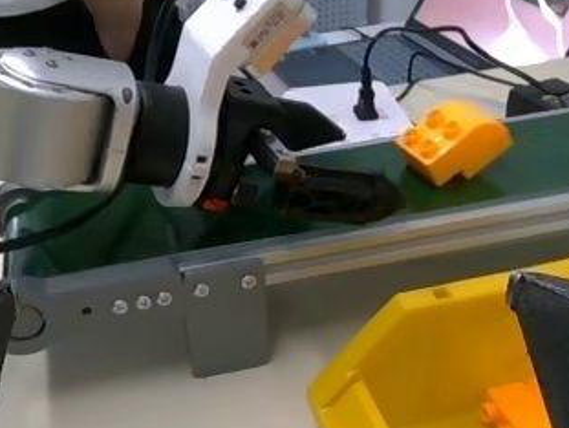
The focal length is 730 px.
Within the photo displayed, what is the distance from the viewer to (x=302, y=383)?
36.2 cm

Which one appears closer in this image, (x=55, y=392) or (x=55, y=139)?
(x=55, y=139)

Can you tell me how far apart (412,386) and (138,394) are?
0.134 m

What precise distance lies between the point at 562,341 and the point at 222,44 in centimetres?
23.5

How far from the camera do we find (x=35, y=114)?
0.279 m

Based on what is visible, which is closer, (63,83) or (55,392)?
(63,83)

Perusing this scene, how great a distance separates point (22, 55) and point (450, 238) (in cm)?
22.3

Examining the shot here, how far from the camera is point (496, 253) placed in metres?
0.417

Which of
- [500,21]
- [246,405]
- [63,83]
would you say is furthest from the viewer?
[500,21]

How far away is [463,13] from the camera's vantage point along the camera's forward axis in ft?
3.983

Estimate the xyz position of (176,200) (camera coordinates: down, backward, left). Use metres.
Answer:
(-0.006, -0.330, 0.050)

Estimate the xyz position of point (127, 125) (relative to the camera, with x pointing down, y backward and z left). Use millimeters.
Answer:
(-38, -303, 67)

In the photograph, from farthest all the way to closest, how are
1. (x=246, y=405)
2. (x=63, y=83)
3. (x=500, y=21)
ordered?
(x=500, y=21) → (x=246, y=405) → (x=63, y=83)

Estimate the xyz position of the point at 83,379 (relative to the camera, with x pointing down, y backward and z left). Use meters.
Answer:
(0.086, -0.362, 0.104)

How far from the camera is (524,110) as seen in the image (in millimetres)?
628

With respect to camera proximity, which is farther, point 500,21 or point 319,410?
point 500,21

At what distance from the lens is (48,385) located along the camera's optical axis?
1.175ft

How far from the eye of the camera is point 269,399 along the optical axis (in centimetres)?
35.4

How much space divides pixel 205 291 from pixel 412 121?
31.8cm

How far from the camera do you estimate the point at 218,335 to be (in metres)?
0.355

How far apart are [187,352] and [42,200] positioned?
0.373 feet

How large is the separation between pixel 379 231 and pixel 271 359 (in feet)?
0.283

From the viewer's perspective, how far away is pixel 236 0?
12.40 inches
